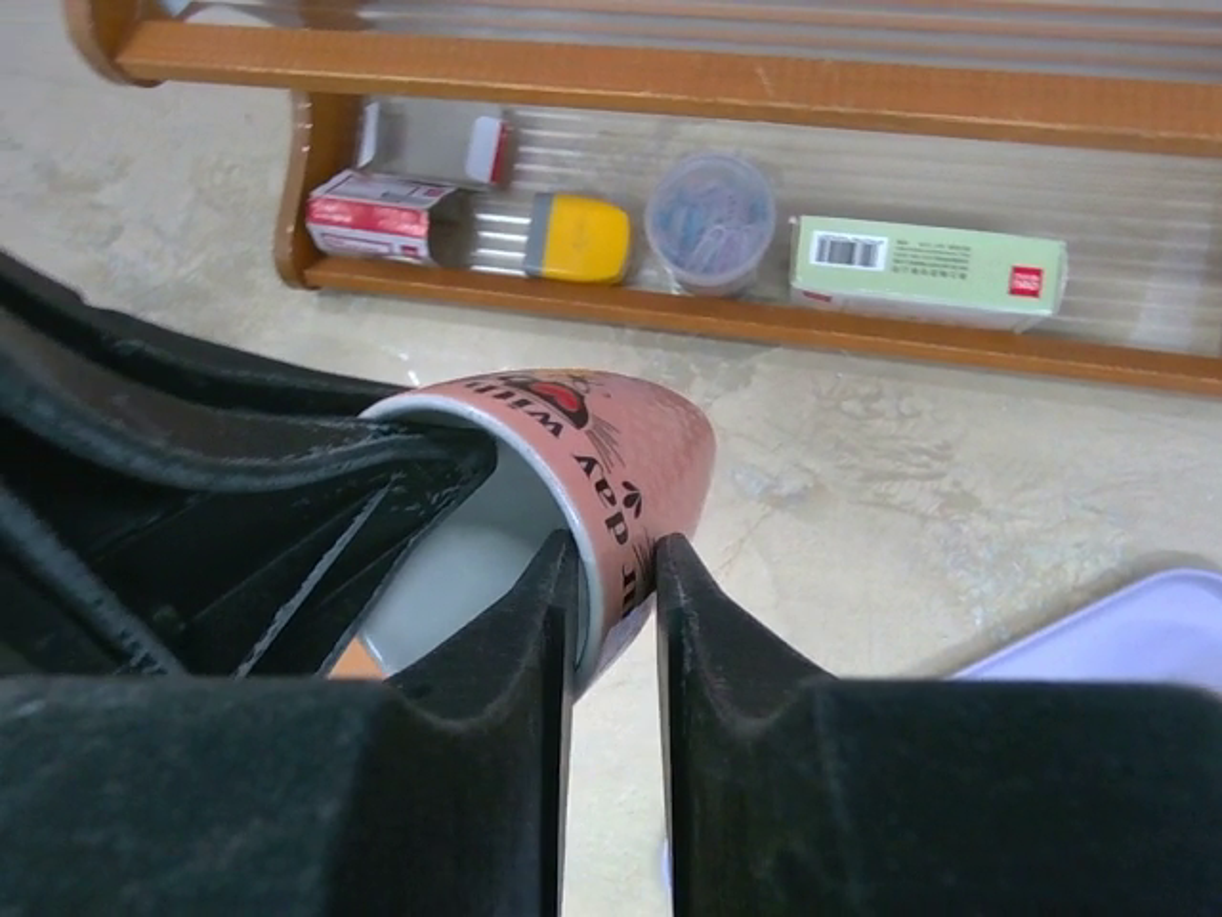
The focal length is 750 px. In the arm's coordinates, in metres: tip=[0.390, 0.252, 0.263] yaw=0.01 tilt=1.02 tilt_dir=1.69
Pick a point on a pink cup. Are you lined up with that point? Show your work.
Pink cup: pixel (604, 457)
Where the gripper would land, going straight down: (617, 548)
Error right in the image ≈ 0.000 m
Error up in the image ≈ 0.017 m
Image right, in the arm's axes = (cos(yaw), sin(yaw)) = (cos(0.01), sin(0.01)) = (1.000, 0.010)
Image up, in the arm's axes = (-sin(yaw), cos(yaw)) = (-0.010, 1.000)
Move = error right × image right + error up × image up = 0.000 × (1.000, 0.010) + 0.017 × (-0.010, 1.000) = (0.000, 0.017) m
Target = tip + move = (0.390, 0.252) + (0.000, 0.017) = (0.390, 0.269) m
Distance to move = √(0.000² + 0.017²) = 0.017 m
Lined up (within 0.02 m)? 0.017 < 0.02, so yes
